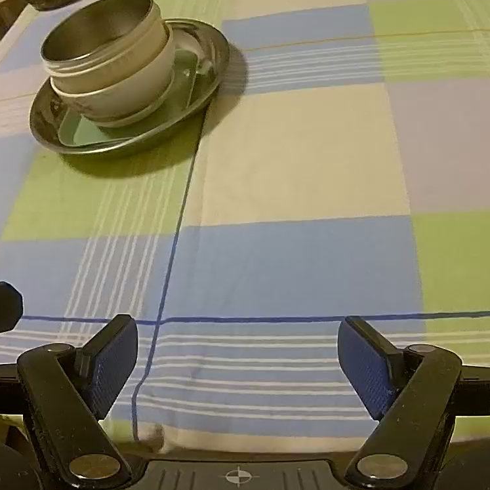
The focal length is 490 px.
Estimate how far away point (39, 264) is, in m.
0.389
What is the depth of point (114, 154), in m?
0.448
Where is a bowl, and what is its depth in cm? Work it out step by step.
Location: (120, 102)
Opposite edges: (73, 107), (173, 66)
Apparent span = √((173 - 73)² + (107 - 66)²) = 108 px
Real span ≈ 9.9 cm
Distance = focal length × real span / apparent span = 490 × 9.9 / 108 = 44.9 cm
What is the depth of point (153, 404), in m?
0.285
